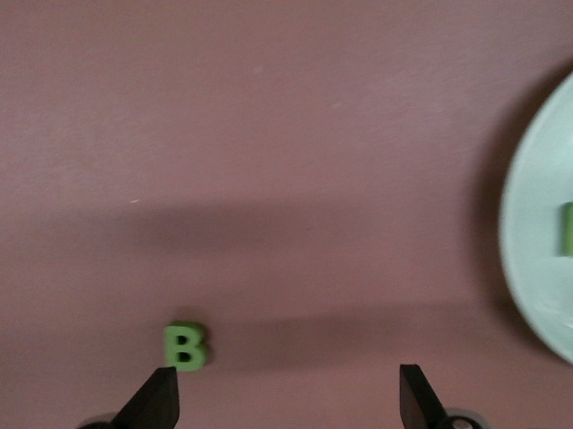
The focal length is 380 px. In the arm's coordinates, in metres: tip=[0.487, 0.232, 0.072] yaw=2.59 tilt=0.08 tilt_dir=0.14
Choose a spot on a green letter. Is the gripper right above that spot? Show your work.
Green letter: pixel (185, 349)
Spot straight below the gripper: (302, 309)
Gap right in the picture ≈ -0.074 m
Gap up in the picture ≈ -0.024 m
Picture right, in the arm's axes = (cos(yaw), sin(yaw)) = (cos(2.59), sin(2.59)) = (-0.852, 0.524)
Picture up, in the arm's axes = (-sin(yaw), cos(yaw)) = (-0.524, -0.852)
Move = gap right × picture right + gap up × picture up = -0.074 × (-0.852, 0.524) + (-0.024) × (-0.524, -0.852) = (0.076, -0.018) m
New position = tip + move = (0.487, 0.232) + (0.076, -0.018) = (0.563, 0.214) m
Distance to move = √(0.076² + (-0.018)²) = 0.078 m
Lined up (within 0.02 m)? 0.078 ≥ 0.02, so no
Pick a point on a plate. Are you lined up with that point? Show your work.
Plate: pixel (560, 219)
Spot straight below the gripper: (302, 309)
Gap right in the picture ≈ 0.153 m
Gap up in the picture ≈ 0.057 m
Picture right, in the arm's axes = (cos(yaw), sin(yaw)) = (cos(2.59), sin(2.59)) = (-0.852, 0.524)
Picture up, in the arm's axes = (-sin(yaw), cos(yaw)) = (-0.524, -0.852)
Move = gap right × picture right + gap up × picture up = 0.153 × (-0.852, 0.524) + 0.057 × (-0.524, -0.852) = (-0.160, 0.032) m
New position = tip + move = (0.487, 0.232) + (-0.160, 0.032) = (0.327, 0.264) m
Distance to move = √((-0.160)² + 0.032²) = 0.163 m
Lined up (within 0.02 m)? 0.163 ≥ 0.02, so no
